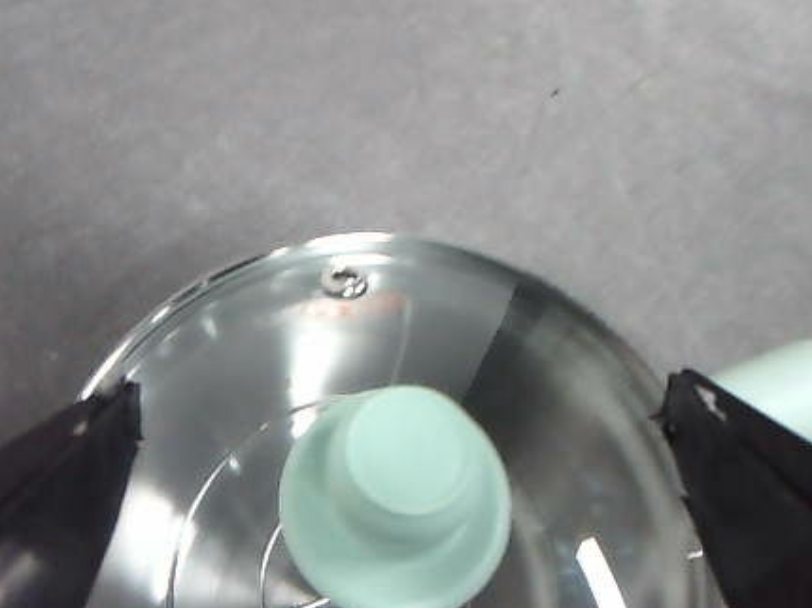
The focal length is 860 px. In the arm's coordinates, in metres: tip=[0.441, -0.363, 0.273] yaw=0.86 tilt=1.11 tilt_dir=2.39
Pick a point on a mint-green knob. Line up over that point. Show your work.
Mint-green knob: at (395, 503)
Going straight down, the gripper lands at: (390, 559)
Error right in the image ≈ 0.001 m
Error up in the image ≈ 0.007 m
Image right, in the arm's axes = (cos(yaw), sin(yaw)) = (cos(0.86), sin(0.86)) = (0.652, 0.758)
Image up, in the arm's axes = (-sin(yaw), cos(yaw)) = (-0.758, 0.652)
Move = error right × image right + error up × image up = 0.001 × (0.652, 0.758) + 0.007 × (-0.758, 0.652) = (-0.005, 0.005) m
New position = tip + move = (0.441, -0.363) + (-0.005, 0.005) = (0.436, -0.358) m
Length of the move = √((-0.005)² + 0.005²) = 0.007 m
Lined up before moving (within 0.02 m)? 0.007 < 0.02, so yes
